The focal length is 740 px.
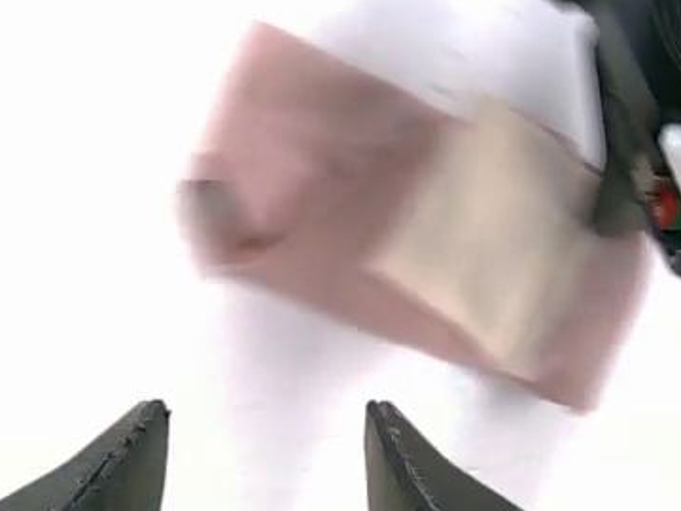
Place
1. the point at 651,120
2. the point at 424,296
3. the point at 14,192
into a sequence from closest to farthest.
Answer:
the point at 651,120
the point at 14,192
the point at 424,296

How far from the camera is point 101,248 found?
9.82 inches

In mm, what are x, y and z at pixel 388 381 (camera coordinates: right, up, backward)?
(18, -47, -272)

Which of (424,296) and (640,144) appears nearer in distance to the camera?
(640,144)

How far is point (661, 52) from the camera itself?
156mm

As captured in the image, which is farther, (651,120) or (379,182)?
(379,182)

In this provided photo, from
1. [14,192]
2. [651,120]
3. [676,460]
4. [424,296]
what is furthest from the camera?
[676,460]

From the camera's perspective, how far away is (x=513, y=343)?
27.3 centimetres

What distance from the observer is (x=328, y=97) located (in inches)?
10.75

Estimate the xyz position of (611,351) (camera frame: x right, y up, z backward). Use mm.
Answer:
(103, -37, -283)

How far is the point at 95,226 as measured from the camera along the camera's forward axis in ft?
0.82

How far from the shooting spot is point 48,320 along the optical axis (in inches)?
9.58

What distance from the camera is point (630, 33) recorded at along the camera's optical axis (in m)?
0.16

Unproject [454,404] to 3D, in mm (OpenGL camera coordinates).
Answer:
(43, -56, -278)

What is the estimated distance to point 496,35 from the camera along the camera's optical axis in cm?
29.4

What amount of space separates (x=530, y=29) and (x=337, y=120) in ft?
0.29

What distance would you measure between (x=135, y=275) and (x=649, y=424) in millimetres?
210

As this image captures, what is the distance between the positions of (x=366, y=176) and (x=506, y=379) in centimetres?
9.4

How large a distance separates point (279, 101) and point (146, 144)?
1.97 inches

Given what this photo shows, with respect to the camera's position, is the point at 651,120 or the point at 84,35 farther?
the point at 84,35

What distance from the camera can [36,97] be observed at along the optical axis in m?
0.25

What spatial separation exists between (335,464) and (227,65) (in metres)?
0.15

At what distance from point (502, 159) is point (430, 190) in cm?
3.2
